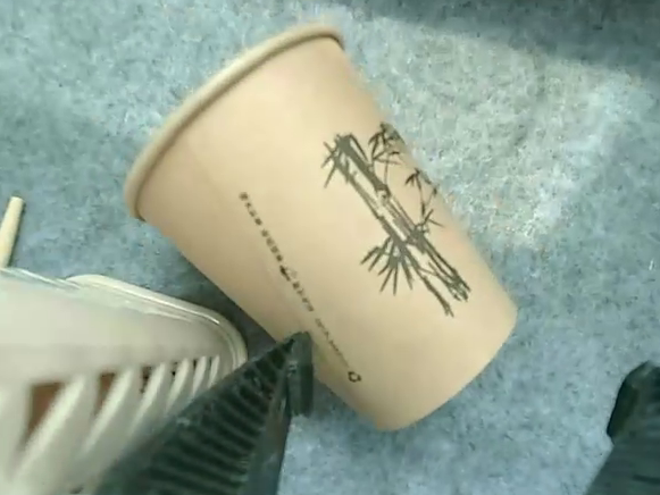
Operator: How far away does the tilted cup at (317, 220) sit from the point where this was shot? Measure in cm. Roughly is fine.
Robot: Approx. 11 cm.
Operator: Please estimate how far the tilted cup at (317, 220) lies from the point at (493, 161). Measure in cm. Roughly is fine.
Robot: Approx. 10 cm.
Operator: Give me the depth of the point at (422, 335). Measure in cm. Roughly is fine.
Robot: Approx. 11 cm.
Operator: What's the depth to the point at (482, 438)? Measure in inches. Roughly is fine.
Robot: Approx. 6 in.
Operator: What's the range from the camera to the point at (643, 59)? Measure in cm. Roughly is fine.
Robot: Approx. 18 cm.
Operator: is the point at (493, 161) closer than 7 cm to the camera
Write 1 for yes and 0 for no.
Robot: 0
